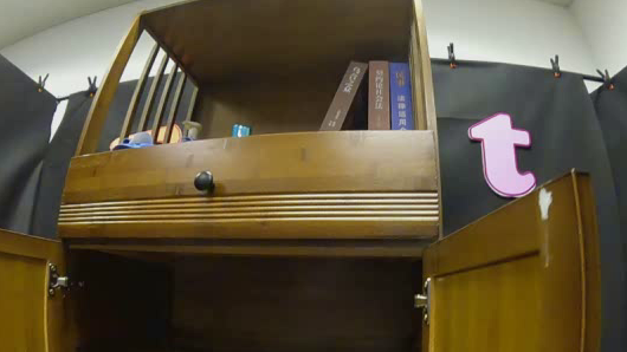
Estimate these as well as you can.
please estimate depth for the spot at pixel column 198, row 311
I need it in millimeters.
782mm from the camera.

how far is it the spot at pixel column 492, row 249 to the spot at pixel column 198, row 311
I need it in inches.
They're about 29in apart.

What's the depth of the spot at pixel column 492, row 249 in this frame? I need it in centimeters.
21cm from the camera.

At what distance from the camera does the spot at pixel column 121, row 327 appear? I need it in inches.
Depth: 24in.

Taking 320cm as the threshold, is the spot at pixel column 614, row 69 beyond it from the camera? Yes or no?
No

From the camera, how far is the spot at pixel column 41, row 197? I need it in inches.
Somewhere near 44in.

